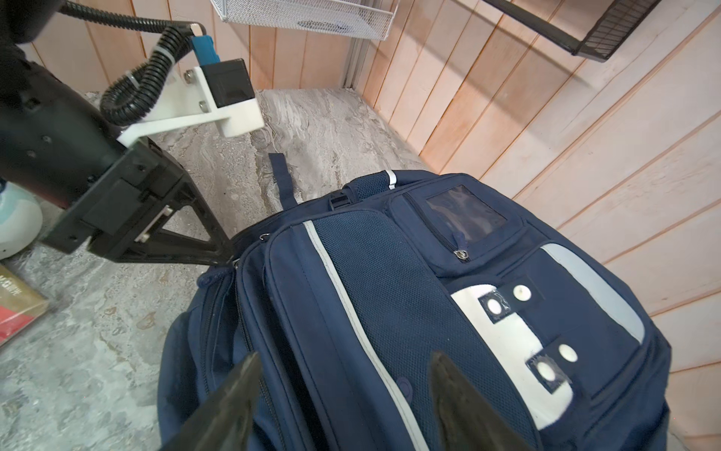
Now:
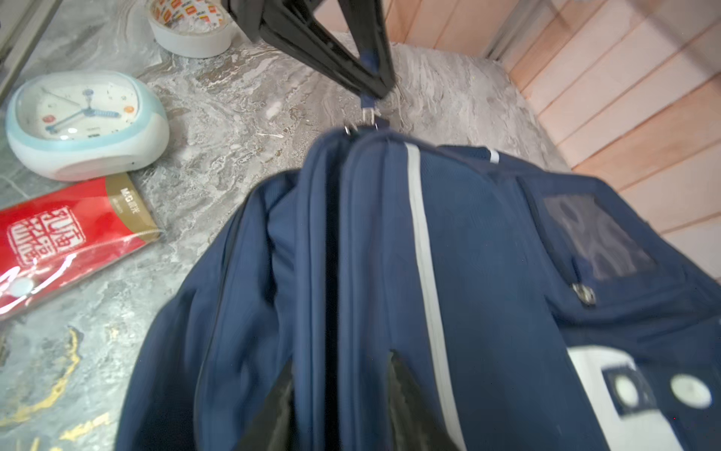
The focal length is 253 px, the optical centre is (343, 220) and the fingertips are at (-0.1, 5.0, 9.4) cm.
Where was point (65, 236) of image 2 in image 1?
out of view
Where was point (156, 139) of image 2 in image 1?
[27, 223]
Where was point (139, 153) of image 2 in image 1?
[9, 240]
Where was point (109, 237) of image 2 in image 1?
out of view
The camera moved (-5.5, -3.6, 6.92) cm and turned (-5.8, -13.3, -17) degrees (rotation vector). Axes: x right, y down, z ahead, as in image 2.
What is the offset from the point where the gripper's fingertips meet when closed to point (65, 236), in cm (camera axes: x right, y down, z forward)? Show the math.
In image 1: out of view, so can't triangulate
Depth ≈ 18.9 cm
Right of the camera = (x − centre x) × depth / focal length = (65 − 343) × 18.9 / 253 = -20.8 cm
Down from the camera = (y − centre y) × depth / focal length = (236 − 220) × 18.9 / 253 = 1.2 cm
Offset = (right, down, depth) − fingertips = (-20.8, 1.2, 18.9) − (-0.1, 5.0, 9.4) = (-20.7, -3.8, 9.5) cm
Between the fingers? no
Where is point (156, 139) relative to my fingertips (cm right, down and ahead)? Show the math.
In image 1: (27, 223)
Lens distortion: small
With the camera's turn undone = (27, 223) rotated by (5.8, 13.3, 17) degrees = (154, 132)
Disparity in y = 132 − 139 = -7 px, too small to triangulate
Depth ≈ 22.6 cm
Right of the camera ≈ -16.7 cm
Down from the camera ≈ -6.8 cm
Offset = (right, down, depth) − fingertips = (-16.7, -6.8, 22.6) − (-0.1, 5.0, 9.4) = (-16.6, -11.8, 13.2) cm
Between the fingers? no
